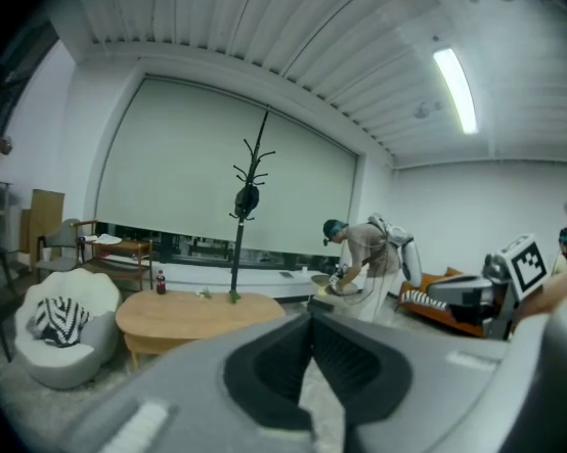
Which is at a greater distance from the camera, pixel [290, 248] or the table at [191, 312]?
That would be pixel [290, 248].
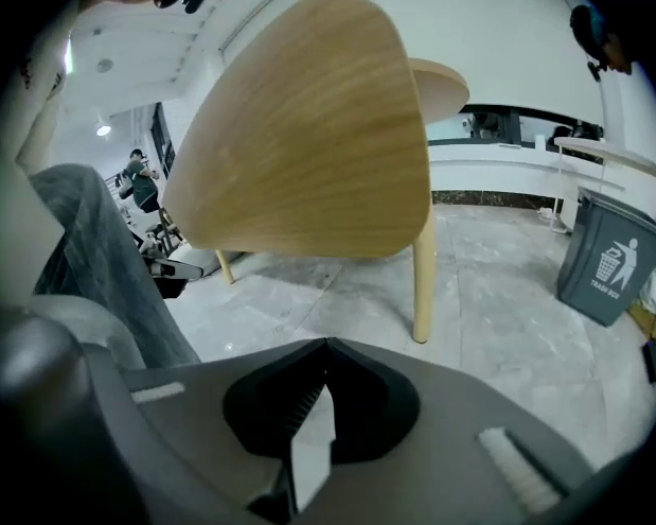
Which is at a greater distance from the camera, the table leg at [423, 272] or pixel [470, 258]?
That would be pixel [470, 258].
